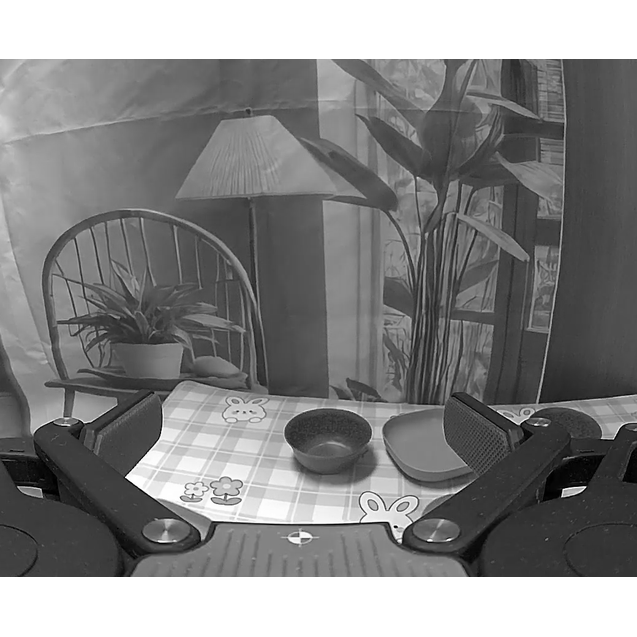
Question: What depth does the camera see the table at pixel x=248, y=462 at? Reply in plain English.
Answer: Maybe 58.5 centimetres.

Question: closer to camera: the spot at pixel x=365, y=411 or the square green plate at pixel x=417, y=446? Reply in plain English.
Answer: Looks like the square green plate at pixel x=417, y=446.

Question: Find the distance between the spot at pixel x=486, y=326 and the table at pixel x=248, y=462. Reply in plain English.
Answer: I get 40.9 centimetres.

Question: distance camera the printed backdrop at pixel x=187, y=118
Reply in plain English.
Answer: 58.4 centimetres from the camera.

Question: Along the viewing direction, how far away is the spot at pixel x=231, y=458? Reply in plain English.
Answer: Maybe 58.8 centimetres.

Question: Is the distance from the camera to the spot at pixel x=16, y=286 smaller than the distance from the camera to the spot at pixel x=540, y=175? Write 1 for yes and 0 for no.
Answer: 0

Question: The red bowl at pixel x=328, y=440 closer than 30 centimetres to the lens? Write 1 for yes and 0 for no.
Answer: 0

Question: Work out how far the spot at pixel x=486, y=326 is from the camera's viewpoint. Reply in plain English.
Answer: Maybe 69.1 centimetres.

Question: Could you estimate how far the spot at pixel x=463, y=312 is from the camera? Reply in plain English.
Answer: Its depth is about 68.8 centimetres.

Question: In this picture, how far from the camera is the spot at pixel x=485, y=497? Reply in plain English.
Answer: The depth is 6.9 centimetres.

